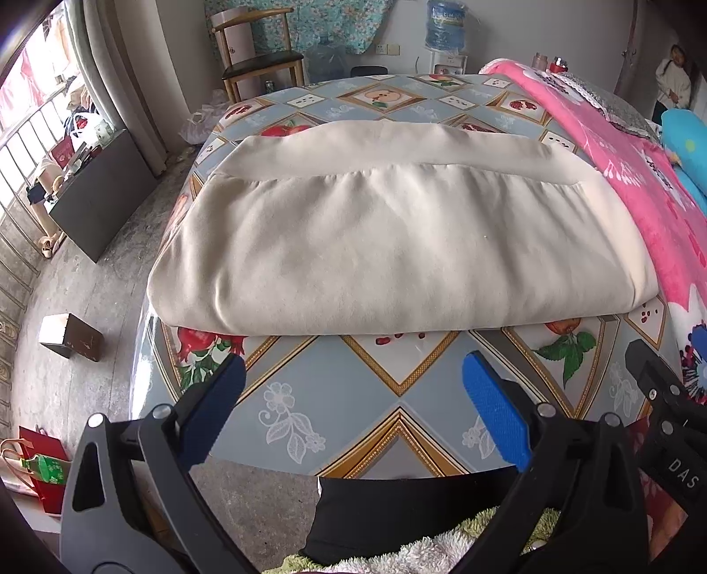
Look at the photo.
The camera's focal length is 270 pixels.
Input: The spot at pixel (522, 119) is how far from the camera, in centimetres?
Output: 36.8 centimetres
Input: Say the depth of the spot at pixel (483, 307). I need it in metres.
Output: 0.160 metres
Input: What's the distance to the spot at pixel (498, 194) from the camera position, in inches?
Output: 8.1 inches
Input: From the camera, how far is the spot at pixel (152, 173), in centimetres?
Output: 111.3 centimetres
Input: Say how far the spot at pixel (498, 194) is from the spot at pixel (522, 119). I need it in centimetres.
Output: 33.5 centimetres
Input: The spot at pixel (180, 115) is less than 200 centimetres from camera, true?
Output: Yes
